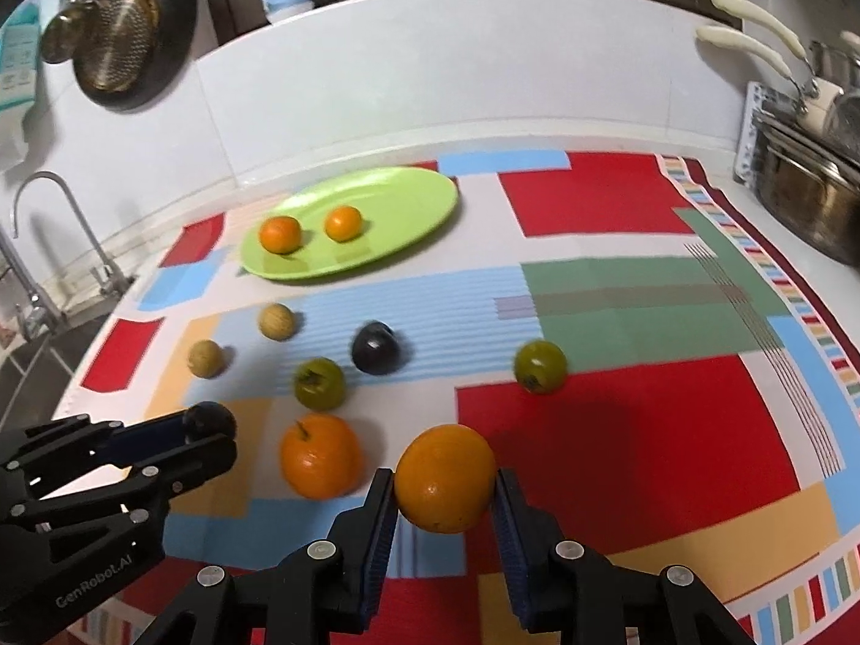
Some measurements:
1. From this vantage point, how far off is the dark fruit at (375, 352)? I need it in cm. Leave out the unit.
20.0
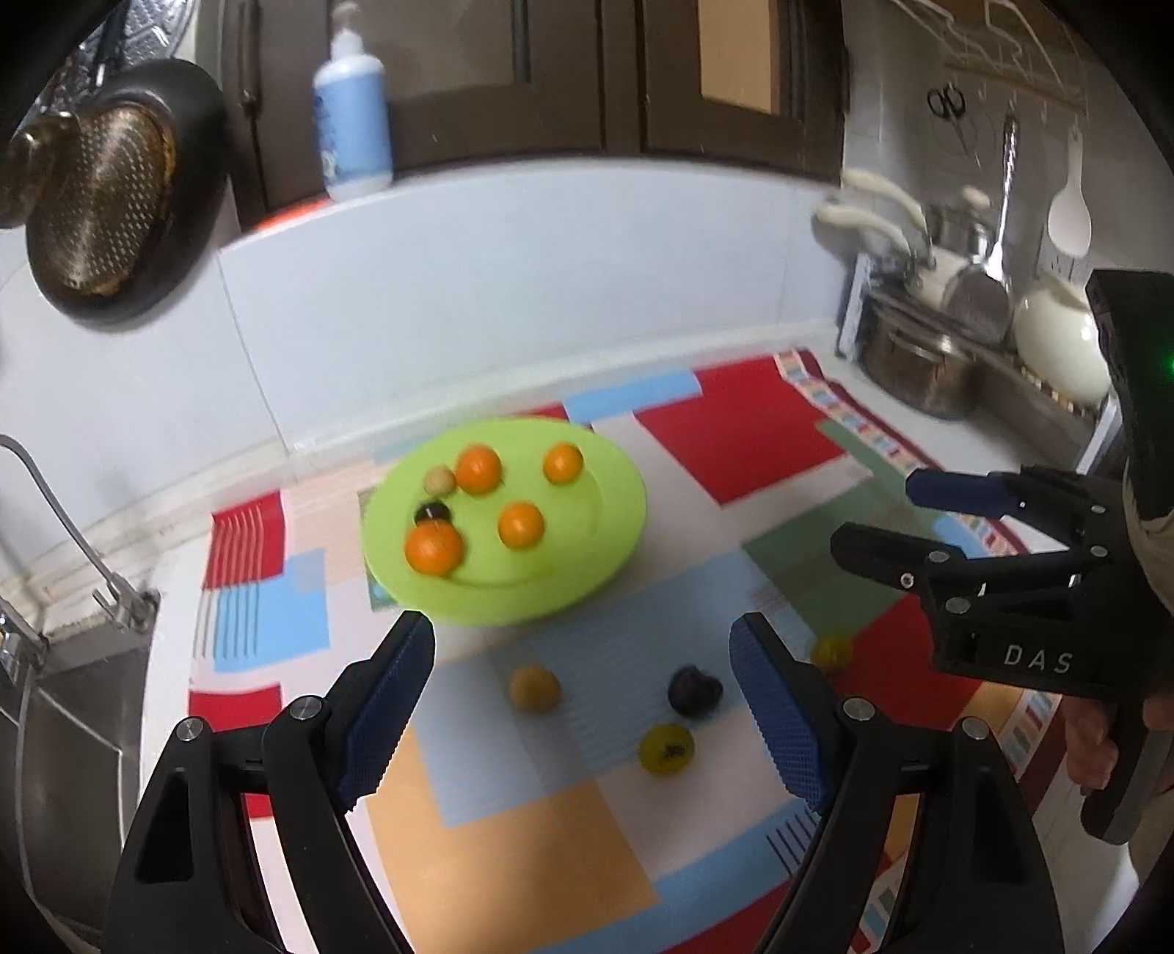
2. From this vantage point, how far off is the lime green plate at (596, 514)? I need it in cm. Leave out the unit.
33.6
